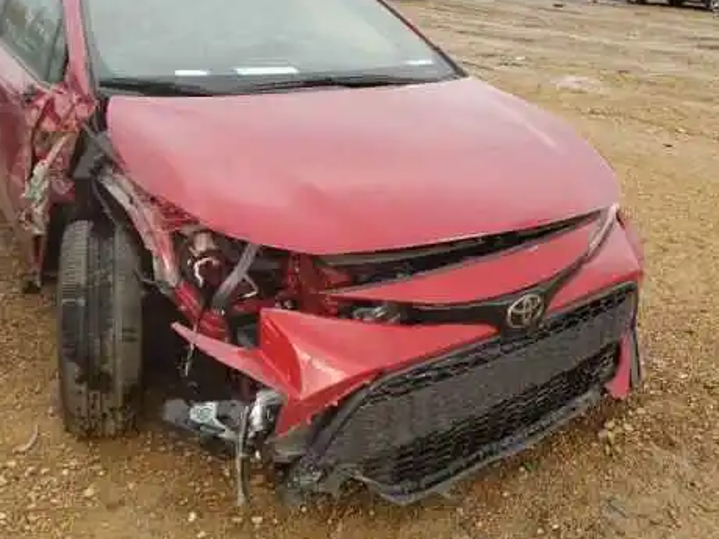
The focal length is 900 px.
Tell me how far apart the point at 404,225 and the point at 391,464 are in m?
0.65

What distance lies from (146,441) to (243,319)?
0.76 metres

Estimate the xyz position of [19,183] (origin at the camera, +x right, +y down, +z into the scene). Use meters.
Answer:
(-1.34, -0.34, 3.47)

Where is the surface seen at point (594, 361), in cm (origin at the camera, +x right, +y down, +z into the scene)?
(75, 29, 294)

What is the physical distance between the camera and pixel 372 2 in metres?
4.12

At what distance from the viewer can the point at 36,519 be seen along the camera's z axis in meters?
2.64

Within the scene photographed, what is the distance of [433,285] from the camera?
7.84ft

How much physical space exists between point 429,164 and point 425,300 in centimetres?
53

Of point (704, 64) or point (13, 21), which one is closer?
point (13, 21)

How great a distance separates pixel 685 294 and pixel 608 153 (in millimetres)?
2812

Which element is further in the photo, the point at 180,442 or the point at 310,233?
the point at 180,442

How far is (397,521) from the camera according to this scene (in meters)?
2.76

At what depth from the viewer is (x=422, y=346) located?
2.34 m

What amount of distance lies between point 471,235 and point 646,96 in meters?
7.86

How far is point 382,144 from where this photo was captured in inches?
110

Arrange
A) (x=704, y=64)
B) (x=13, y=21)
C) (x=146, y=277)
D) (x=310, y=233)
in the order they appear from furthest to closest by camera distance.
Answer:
1. (x=704, y=64)
2. (x=13, y=21)
3. (x=146, y=277)
4. (x=310, y=233)

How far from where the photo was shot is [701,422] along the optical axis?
3372 millimetres

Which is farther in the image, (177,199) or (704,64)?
(704,64)

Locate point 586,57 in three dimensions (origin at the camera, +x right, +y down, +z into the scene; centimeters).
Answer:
(314, -294, 1255)

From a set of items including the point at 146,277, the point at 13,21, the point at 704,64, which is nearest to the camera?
the point at 146,277

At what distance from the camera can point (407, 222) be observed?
2.41 metres

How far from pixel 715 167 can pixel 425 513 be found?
4.96m

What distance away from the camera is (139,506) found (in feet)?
8.94
